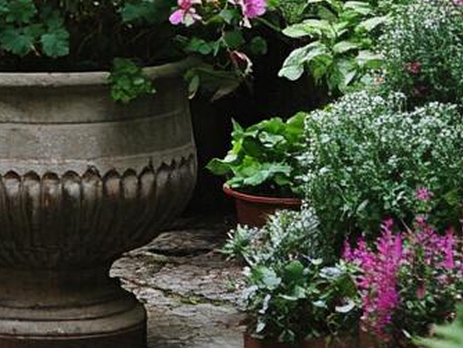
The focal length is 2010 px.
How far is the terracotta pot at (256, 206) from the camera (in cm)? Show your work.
Opposite edges: (223, 191), (300, 204)
Real span ≈ 20.0 cm
Span in the image = √((300 - 223)² + (204 - 191)²) = 78 px
Distance from the camera = focal length × real span / span in the image = 2010 × 20.0 / 78 = 515.4 cm
